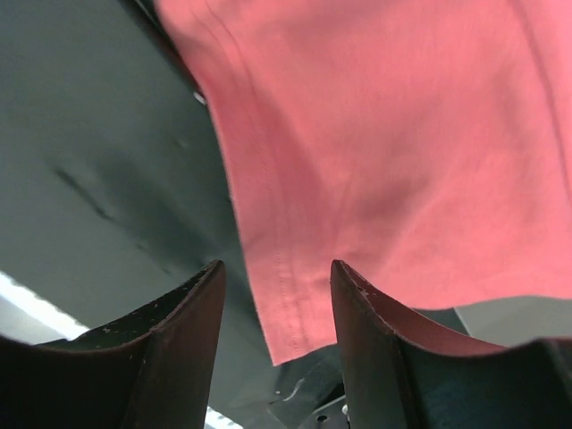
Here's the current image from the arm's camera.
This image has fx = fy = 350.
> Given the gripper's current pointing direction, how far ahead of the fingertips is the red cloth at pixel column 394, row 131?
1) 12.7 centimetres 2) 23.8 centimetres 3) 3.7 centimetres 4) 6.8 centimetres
3)
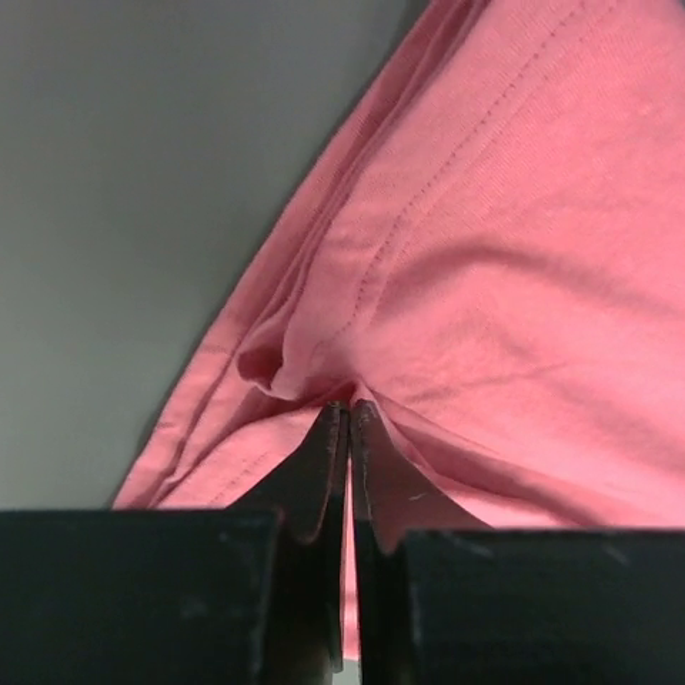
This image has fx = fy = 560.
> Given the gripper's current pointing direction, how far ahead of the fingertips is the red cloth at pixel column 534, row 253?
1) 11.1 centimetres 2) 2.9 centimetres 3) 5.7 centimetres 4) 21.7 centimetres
2)
